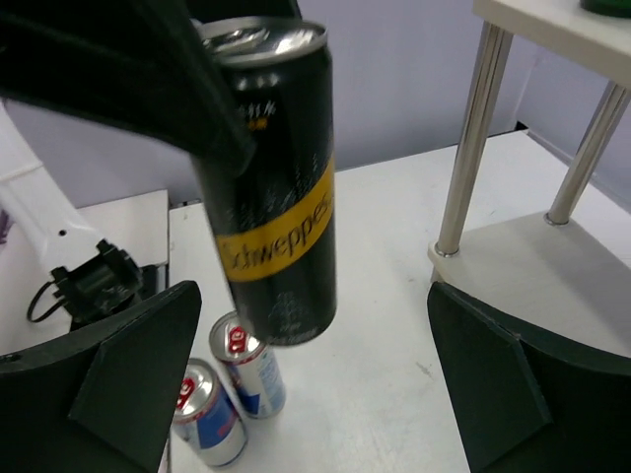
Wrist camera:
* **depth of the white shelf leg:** 36.0 cm
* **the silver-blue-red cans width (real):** 4.4 cm
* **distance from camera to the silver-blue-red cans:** 34.1 cm
